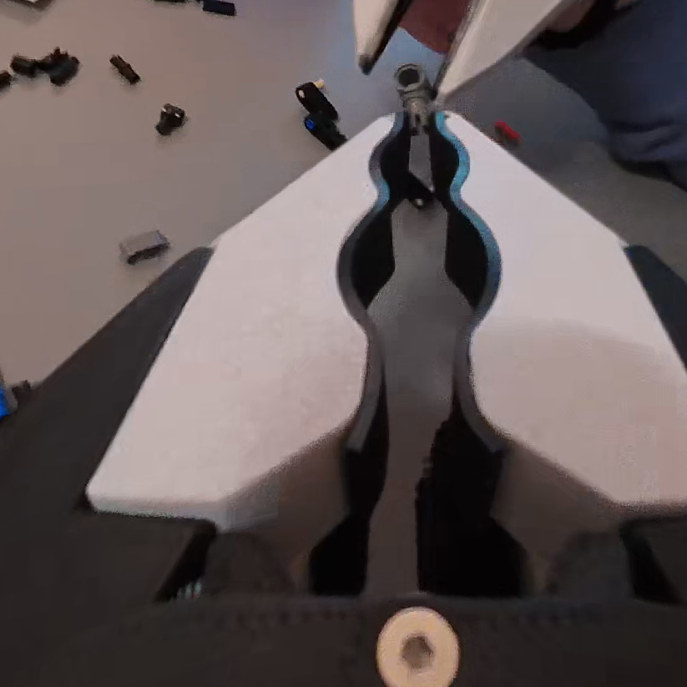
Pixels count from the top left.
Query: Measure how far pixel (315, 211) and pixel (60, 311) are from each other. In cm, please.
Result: Approx. 16.9 cm.
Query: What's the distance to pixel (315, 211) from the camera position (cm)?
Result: Approx. 10.1 cm.
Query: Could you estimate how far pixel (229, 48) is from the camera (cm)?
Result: Approx. 32.8 cm.
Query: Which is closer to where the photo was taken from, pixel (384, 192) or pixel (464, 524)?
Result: Pixel (384, 192).
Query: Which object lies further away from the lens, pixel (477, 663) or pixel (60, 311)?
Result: Pixel (60, 311).
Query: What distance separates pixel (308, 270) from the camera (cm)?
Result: Approx. 9.2 cm.
